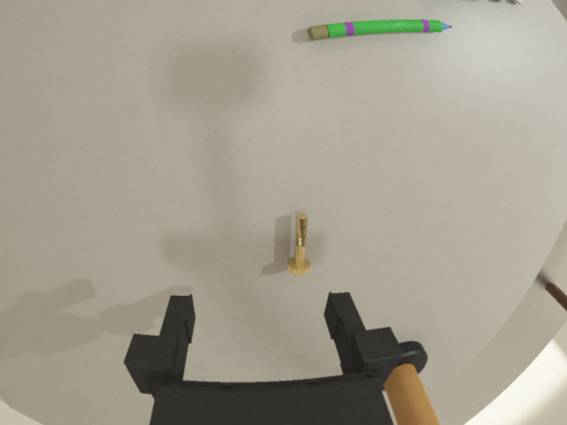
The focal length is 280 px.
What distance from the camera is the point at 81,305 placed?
0.23 m

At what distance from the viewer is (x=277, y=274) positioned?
23.4 centimetres

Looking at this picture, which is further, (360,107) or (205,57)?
(360,107)

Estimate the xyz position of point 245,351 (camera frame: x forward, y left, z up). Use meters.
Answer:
(0.275, 0.037, -0.151)

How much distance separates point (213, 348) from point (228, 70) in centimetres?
26.3

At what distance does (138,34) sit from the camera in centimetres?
14.3

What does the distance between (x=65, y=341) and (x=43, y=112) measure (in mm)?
283

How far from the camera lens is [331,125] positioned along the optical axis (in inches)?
7.36

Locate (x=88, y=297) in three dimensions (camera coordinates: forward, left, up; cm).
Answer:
(22.5, 19.5, -8.8)

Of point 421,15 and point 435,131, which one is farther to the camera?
point 435,131

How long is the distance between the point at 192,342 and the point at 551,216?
48.2 cm

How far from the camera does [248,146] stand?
0.612ft

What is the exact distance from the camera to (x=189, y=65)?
15.8 centimetres

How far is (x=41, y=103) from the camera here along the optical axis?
0.15m

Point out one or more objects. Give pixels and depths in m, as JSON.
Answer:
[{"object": "bolt", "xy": [299, 261], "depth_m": 0.214}, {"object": "pen", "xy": [375, 27], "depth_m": 0.152}]

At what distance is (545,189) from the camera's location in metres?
0.24

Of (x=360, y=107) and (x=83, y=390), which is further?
(x=83, y=390)

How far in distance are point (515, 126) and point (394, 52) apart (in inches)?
6.12
